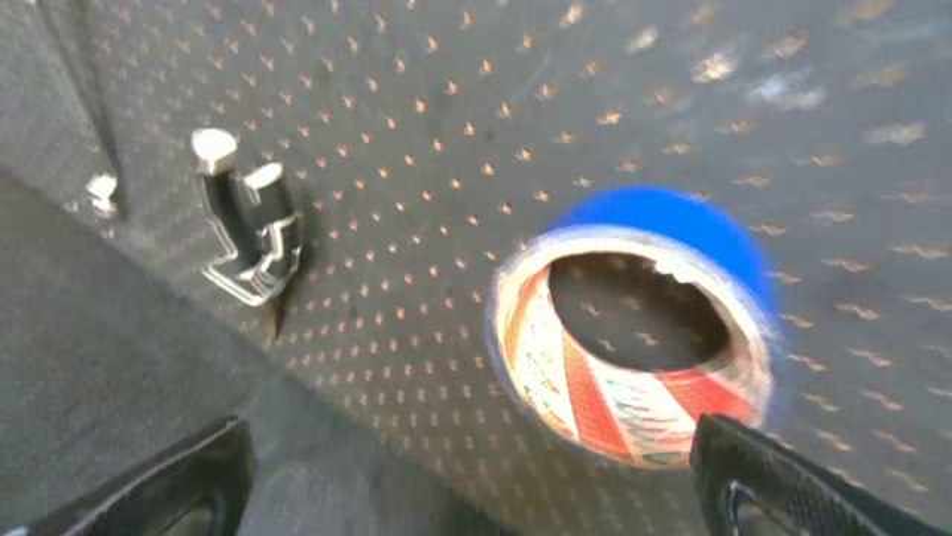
1. Please estimate how far the pegboard at pixel (445, 121) lies ahead of the gripper tips along its pointing axis. Use centimeters. Return JSON.
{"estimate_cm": 13.1}
2. how much do we shift the wrist sideways to center the fingers on the pegboard at pixel (445, 121)
Use centimeters. Return JSON. Use signs: + is right.
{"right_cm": -1.4}
3. In the wrist cam, what up/down offset separates the end effector's pointing axis from the pegboard at pixel (445, 121)? Use centimeters. Return JSON. Use signs: + is down.
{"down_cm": -3.4}
